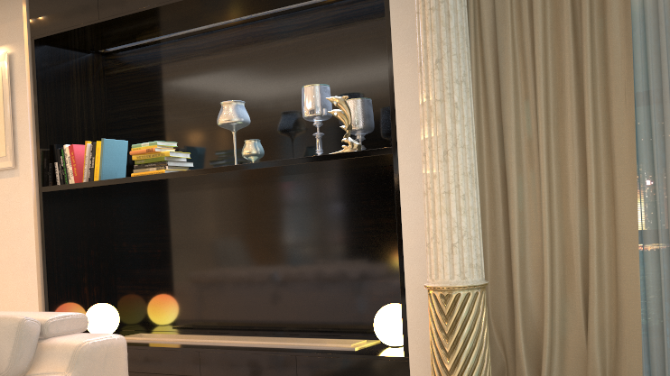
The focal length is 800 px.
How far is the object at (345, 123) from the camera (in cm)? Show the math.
Opposite edges: (342, 95), (347, 152)
Physical size ≈ 28.0 cm
Size in pixels = √((347 - 342)² + (152 - 95)²) = 57 px
Depth = focal length · physical size / size in pixels = 800 · 28.0 / 57 = 393.0 cm
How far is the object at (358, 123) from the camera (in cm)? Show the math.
Opposite edges: (356, 97), (362, 150)
Physical size ≈ 27.4 cm
Size in pixels = √((362 - 356)² + (150 - 97)²) = 53 px
Depth = focal length · physical size / size in pixels = 800 · 27.4 / 53 = 413.6 cm
